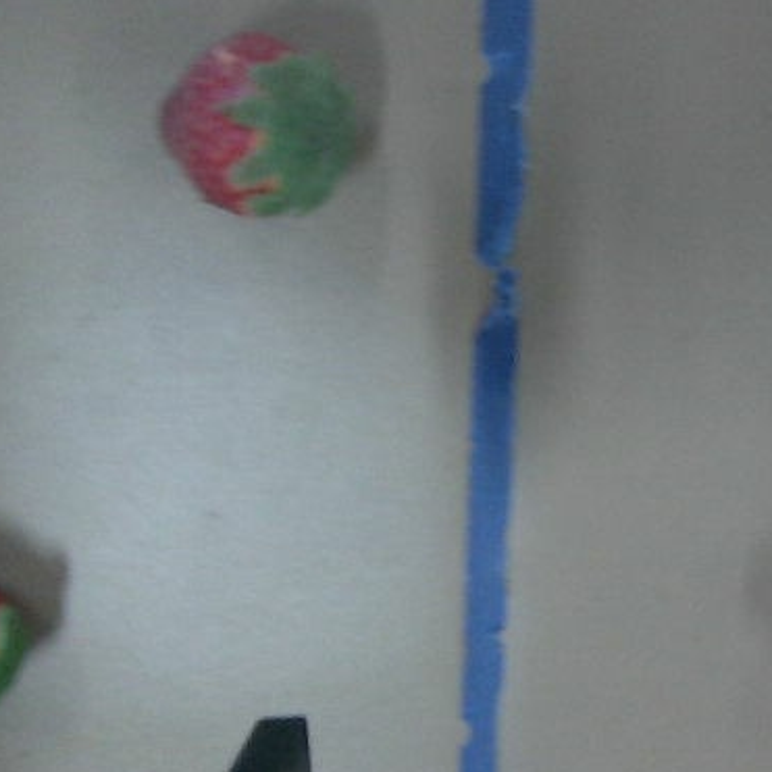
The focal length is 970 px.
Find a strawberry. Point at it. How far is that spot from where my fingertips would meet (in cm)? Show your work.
Where the fingertips would meet: pixel (598, 734), depth ≈ 16.0 cm
Strawberry: pixel (256, 121), depth ≈ 16.2 cm
Forward = object depth - fingertip depth = 16.2 - 16.0 = 0.2 cm
Right of the fingertips ≈ -5.7 cm
Down from the fingertips ≈ -10.2 cm
Total distance = √(forward² + right² + down²) = √(0.2² + (-5.7)² + (-10.2)²) = 11.7 cm
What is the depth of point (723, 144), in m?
0.20
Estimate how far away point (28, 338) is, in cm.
19.8
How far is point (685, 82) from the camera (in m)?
0.19
